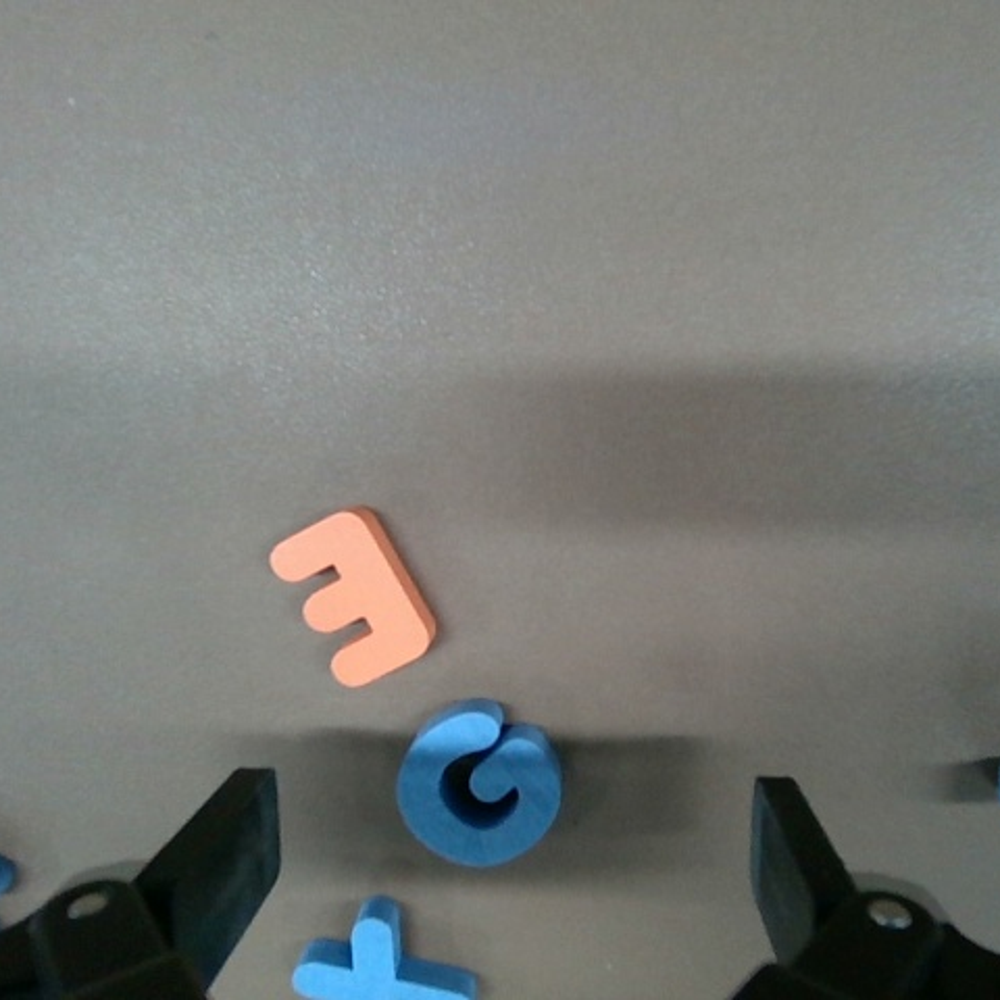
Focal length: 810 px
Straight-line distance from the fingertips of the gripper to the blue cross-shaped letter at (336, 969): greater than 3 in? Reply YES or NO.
NO
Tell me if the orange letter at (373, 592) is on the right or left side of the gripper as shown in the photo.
Left
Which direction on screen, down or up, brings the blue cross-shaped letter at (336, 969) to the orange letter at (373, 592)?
Up
